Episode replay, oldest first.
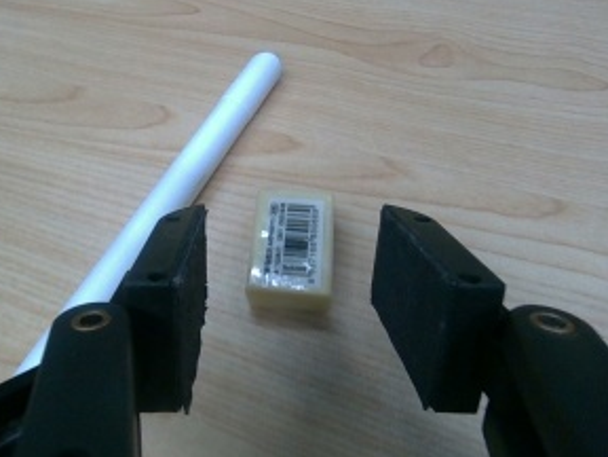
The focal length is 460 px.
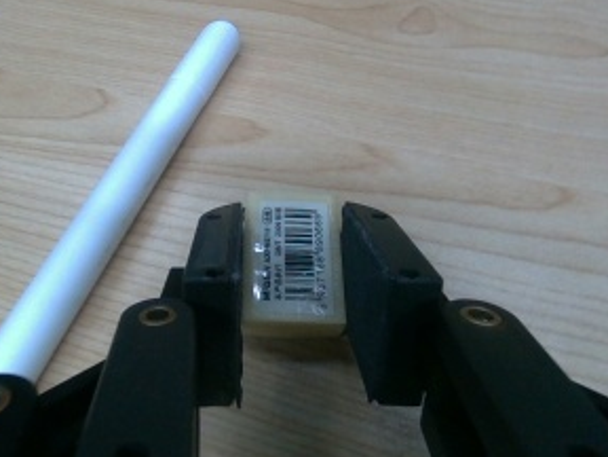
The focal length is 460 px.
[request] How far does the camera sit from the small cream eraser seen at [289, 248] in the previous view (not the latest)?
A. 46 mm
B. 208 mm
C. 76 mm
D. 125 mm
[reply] D.
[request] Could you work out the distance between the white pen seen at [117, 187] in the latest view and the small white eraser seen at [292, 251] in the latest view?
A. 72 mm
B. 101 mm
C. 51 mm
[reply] C.
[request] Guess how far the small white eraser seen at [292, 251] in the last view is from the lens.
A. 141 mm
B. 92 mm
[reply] B.
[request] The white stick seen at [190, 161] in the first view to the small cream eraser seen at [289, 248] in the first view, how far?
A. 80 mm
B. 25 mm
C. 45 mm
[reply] C.
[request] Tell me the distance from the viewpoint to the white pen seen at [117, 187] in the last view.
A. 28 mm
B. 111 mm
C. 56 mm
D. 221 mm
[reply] B.
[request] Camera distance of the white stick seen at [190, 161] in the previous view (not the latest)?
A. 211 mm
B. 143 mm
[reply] B.
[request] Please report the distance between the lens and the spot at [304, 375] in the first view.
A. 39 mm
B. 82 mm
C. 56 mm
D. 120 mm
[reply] D.
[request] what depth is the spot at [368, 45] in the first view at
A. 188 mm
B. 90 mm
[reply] A.
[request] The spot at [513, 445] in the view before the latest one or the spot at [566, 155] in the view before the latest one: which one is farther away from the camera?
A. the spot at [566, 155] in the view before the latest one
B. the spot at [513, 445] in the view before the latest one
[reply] A.
